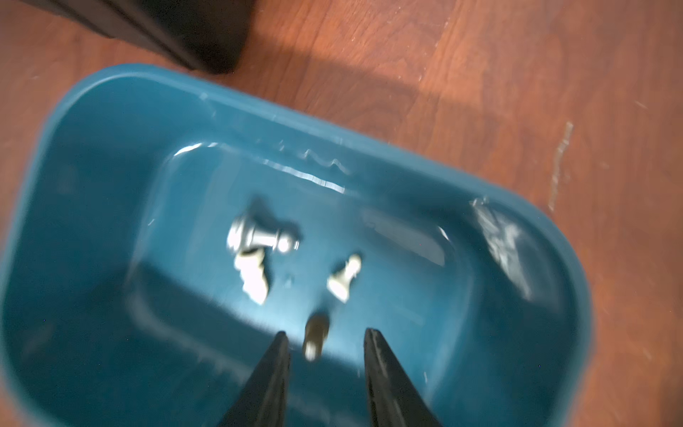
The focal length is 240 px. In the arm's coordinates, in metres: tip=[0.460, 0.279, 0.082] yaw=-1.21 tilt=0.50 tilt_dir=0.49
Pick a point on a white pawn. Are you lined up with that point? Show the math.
White pawn: pixel (345, 277)
Where the gripper would land: (339, 296)
Offset right in the image ≈ 0.005 m
Offset up in the image ≈ 0.012 m
Image right, in the arm's axes = (cos(yaw), sin(yaw)) = (cos(-1.21), sin(-1.21)) = (0.353, -0.936)
Image up, in the arm's axes = (-sin(yaw), cos(yaw)) = (0.936, 0.353)
Move = offset right · image right + offset up · image up = 0.005 · (0.353, -0.936) + 0.012 · (0.936, 0.353) = (0.013, 0.000) m
Goal = tip + move = (0.460, 0.279) + (0.013, 0.000) = (0.473, 0.279) m
Length of the move = √(0.013² + 0.000²) = 0.013 m
Lined up (within 0.02 m)? 0.013 < 0.02, so yes
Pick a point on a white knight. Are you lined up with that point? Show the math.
White knight: pixel (253, 277)
Where the gripper would land: (339, 296)
Offset right in the image ≈ -0.057 m
Offset up in the image ≈ 0.011 m
Image right, in the arm's axes = (cos(yaw), sin(yaw)) = (cos(-1.21), sin(-1.21)) = (0.353, -0.936)
Image up, in the arm's axes = (-sin(yaw), cos(yaw)) = (0.936, 0.353)
Move = offset right · image right + offset up · image up = -0.057 · (0.353, -0.936) + 0.011 · (0.936, 0.353) = (-0.010, 0.057) m
Goal = tip + move = (0.460, 0.279) + (-0.010, 0.057) = (0.450, 0.336) m
Length of the move = √((-0.010)² + 0.057²) = 0.058 m
Lined up (within 0.02 m)? 0.058 ≥ 0.02, so no
